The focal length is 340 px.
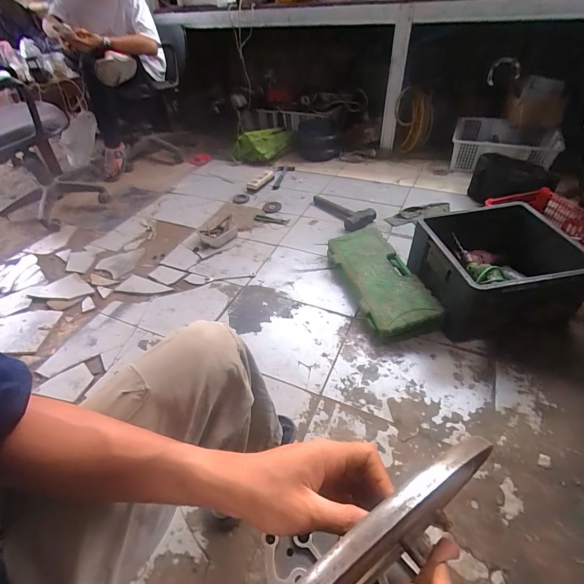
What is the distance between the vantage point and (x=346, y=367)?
0.956 meters

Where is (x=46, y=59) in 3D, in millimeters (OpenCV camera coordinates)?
(-1194, -1135, 1633)

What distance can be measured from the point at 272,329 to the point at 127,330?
18.26 inches

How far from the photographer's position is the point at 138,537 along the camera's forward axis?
13.79 inches

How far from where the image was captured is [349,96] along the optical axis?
2.187m

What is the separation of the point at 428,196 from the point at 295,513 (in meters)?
1.640

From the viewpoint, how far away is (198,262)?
1.339 m

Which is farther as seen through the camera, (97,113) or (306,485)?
(97,113)

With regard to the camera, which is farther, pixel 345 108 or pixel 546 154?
pixel 345 108

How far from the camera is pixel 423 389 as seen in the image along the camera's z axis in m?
0.897

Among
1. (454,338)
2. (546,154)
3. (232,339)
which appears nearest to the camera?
(232,339)

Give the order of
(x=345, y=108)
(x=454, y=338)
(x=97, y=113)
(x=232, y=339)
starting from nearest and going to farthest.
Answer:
(x=232, y=339) → (x=454, y=338) → (x=97, y=113) → (x=345, y=108)

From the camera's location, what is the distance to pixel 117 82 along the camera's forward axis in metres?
1.343

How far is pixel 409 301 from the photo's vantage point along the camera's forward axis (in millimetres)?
1035

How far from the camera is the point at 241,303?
115.5cm

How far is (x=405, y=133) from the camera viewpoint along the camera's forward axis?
76.71 inches

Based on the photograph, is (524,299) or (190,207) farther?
(190,207)

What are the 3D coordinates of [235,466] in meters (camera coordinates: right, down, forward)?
(-0.044, 0.135, 0.261)

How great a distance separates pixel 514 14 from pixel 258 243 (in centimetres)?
125.5

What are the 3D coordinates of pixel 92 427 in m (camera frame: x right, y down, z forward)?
(-0.176, 0.119, 0.296)

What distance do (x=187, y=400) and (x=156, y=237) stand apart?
1.225 meters

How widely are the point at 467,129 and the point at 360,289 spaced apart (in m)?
1.289

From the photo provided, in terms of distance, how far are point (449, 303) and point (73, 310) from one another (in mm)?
1202
